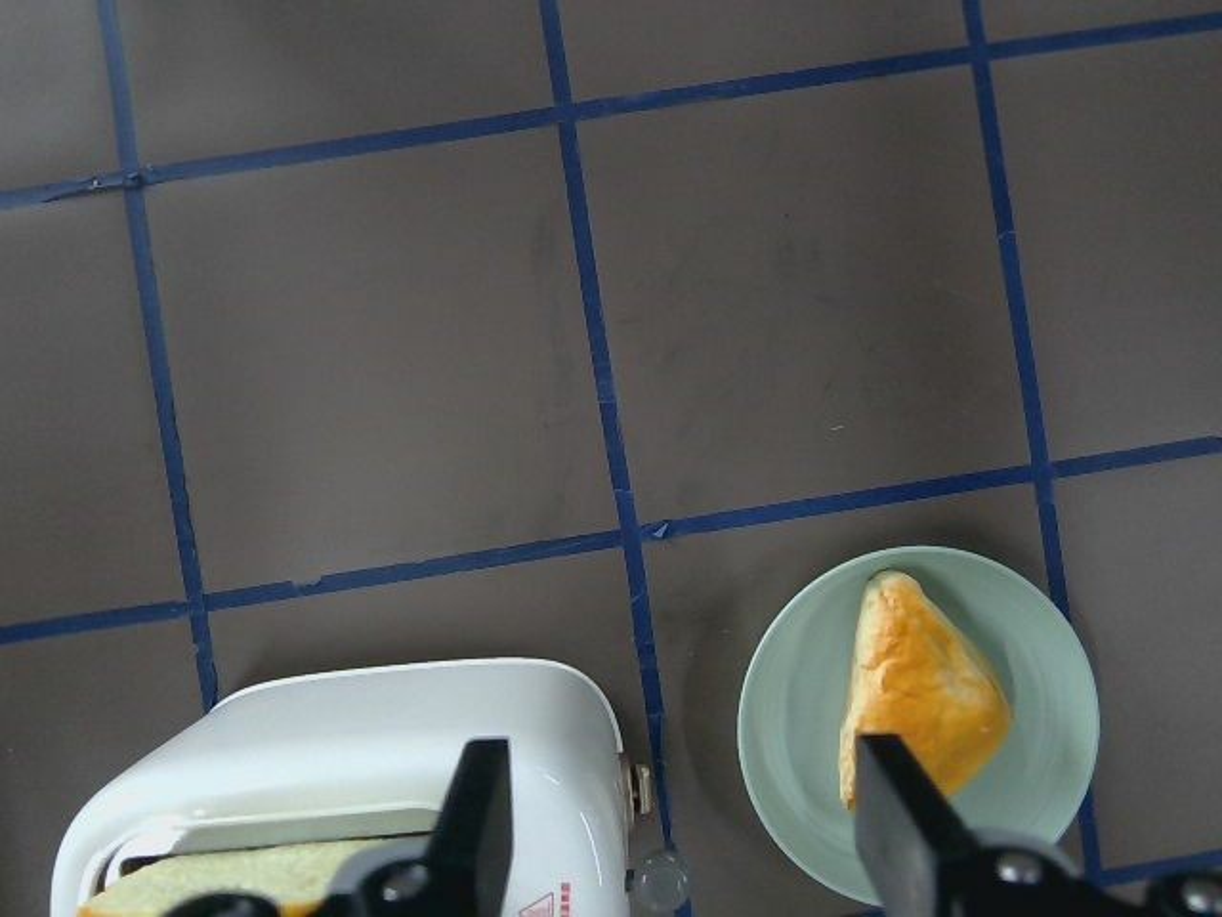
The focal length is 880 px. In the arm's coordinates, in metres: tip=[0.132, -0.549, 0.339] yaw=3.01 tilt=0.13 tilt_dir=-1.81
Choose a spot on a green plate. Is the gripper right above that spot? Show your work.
Green plate: pixel (1028, 791)
Where the gripper would land: (631, 585)
Gap right in the picture ~ 0.222 m
Gap up in the picture ~ -0.119 m
Picture right, in the arm's axes = (cos(yaw), sin(yaw)) = (cos(3.01), sin(3.01)) = (-0.991, 0.131)
Picture up, in the arm's axes = (-sin(yaw), cos(yaw)) = (-0.131, -0.991)
Move = gap right * picture right + gap up * picture up = 0.222 * (-0.991, 0.131) + (-0.119) * (-0.131, -0.991) = (-0.204, 0.147) m
Goal = tip + move = (0.132, -0.549) + (-0.204, 0.147) = (-0.072, -0.402) m
Length of the move = sqrt((-0.204)**2 + 0.147**2) = 0.251 m
Lined up (within 0.02 m)? 0.251 >= 0.02, so no
